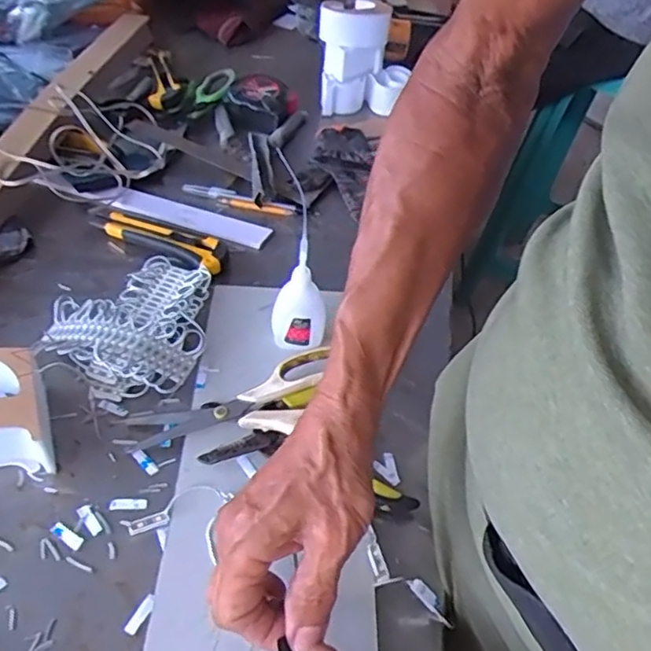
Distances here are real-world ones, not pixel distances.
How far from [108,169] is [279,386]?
13.82 inches

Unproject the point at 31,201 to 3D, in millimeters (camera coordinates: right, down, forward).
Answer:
(-315, -133, 673)

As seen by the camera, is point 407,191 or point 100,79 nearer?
point 407,191

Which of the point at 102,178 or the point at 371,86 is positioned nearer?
the point at 102,178

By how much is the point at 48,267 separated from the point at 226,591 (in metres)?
0.406

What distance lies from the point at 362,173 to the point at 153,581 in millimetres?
524

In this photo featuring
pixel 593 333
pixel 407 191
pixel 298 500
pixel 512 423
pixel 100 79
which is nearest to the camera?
pixel 593 333

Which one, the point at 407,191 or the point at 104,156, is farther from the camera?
the point at 104,156

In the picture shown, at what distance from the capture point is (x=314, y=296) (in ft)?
1.711

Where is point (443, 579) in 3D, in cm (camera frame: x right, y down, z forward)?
(7.9, 16.9, 41.7)

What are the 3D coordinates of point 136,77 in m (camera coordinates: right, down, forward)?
(-0.261, -0.342, 0.866)

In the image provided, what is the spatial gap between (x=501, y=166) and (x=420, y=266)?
92mm

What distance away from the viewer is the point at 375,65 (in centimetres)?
87.7

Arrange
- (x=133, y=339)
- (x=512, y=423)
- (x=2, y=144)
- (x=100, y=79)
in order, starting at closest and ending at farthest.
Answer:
(x=512, y=423), (x=133, y=339), (x=2, y=144), (x=100, y=79)

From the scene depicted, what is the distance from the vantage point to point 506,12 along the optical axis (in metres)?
0.318

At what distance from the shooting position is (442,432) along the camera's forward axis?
42.5cm

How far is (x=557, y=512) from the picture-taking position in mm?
248

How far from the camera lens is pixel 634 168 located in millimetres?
261

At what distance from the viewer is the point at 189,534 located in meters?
0.424

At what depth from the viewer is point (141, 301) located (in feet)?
1.819

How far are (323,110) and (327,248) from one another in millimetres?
308

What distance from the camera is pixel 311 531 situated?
313mm

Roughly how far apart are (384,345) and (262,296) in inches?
10.14
